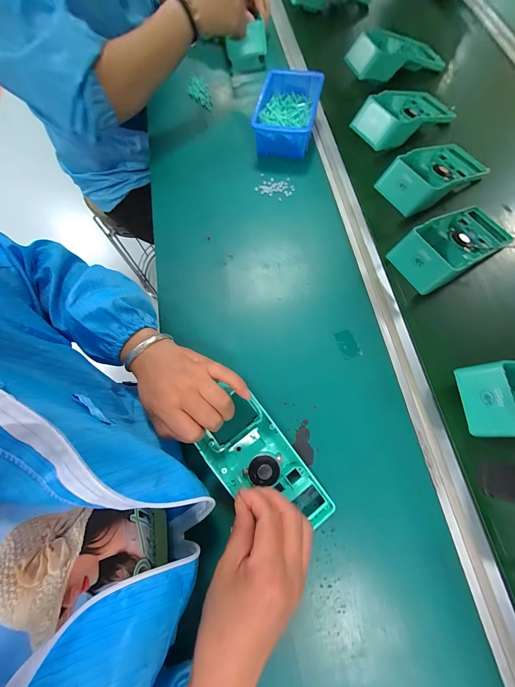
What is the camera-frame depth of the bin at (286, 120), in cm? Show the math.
Edge pixels: (295, 70), (274, 156)
Real span across the view: about 15.7 cm
Span in the image = sqrt((295 - 274)^2 + (156 - 70)^2) = 89 px
Focal length: about 270 px
Distance = focal length * real span / span in the image = 270 * 15.7 / 89 = 47.6 cm
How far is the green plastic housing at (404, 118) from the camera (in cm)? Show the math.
Edge pixels: (349, 124), (455, 113)
Real span across the view: about 18.7 cm
Span in the image = sqrt((455 - 349)^2 + (124 - 113)^2) = 107 px
Distance = focal length * real span / span in the image = 270 * 18.7 / 107 = 47.2 cm
